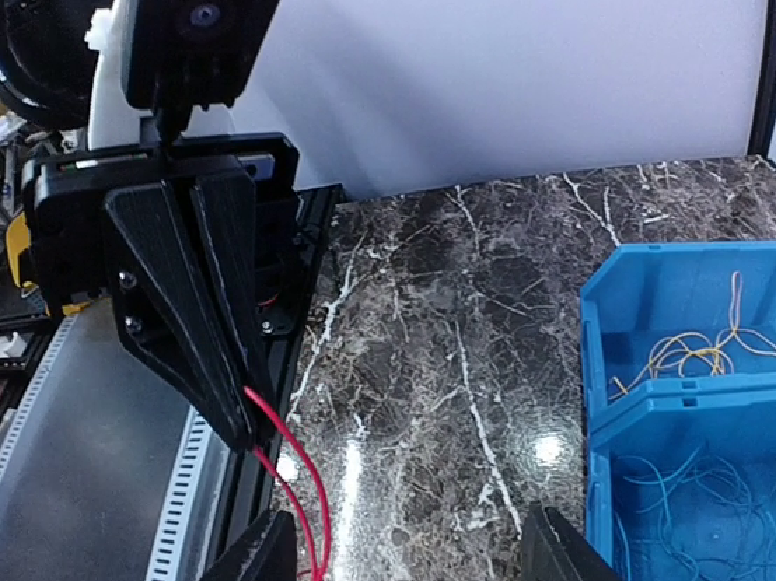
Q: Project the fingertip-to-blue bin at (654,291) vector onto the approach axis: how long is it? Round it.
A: roughly 31 cm
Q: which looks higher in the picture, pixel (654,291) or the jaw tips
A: pixel (654,291)
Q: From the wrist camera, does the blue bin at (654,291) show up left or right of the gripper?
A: right
